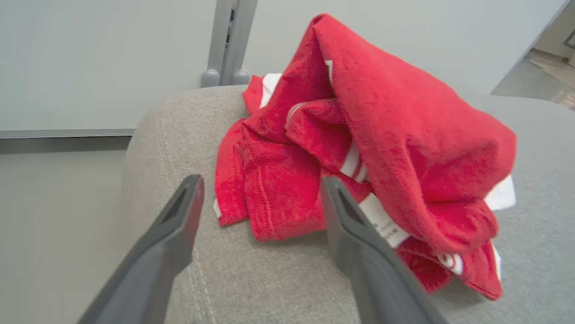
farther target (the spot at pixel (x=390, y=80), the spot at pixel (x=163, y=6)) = spot at pixel (x=163, y=6)
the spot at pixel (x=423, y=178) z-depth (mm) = 173
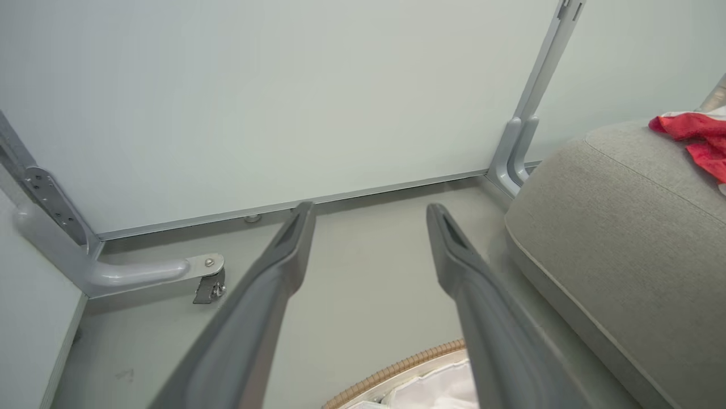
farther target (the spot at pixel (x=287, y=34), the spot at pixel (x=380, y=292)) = spot at pixel (x=380, y=292)
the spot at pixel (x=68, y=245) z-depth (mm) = 370
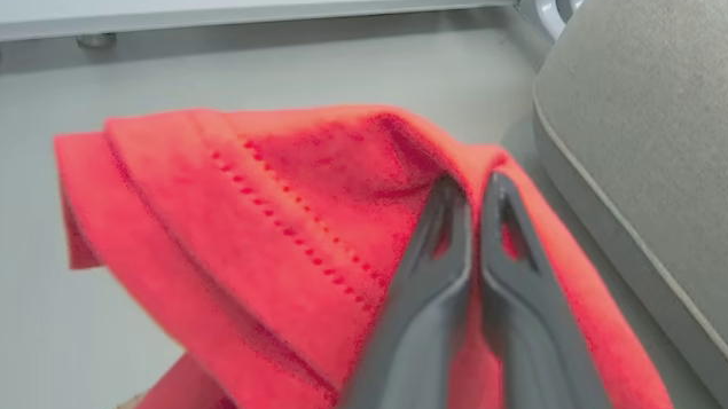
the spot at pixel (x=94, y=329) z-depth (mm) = 487
